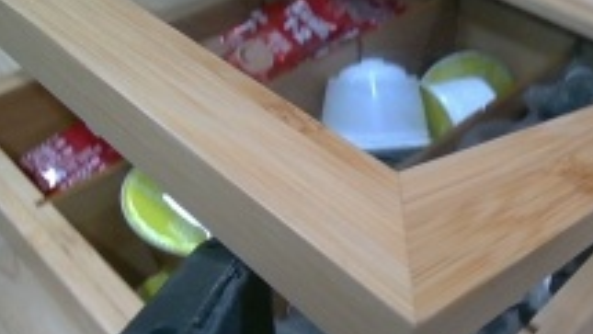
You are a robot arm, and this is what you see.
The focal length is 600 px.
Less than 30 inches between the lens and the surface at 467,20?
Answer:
Yes.
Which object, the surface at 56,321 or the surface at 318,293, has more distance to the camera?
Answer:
surface at 56,321
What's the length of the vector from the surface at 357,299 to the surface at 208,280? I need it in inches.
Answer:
0.8
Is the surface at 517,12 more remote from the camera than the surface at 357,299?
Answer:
Yes.
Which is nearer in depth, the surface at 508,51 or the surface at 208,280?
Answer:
surface at 208,280
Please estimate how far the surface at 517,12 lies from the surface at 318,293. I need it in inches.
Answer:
9.2
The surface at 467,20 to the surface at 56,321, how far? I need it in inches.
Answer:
9.1
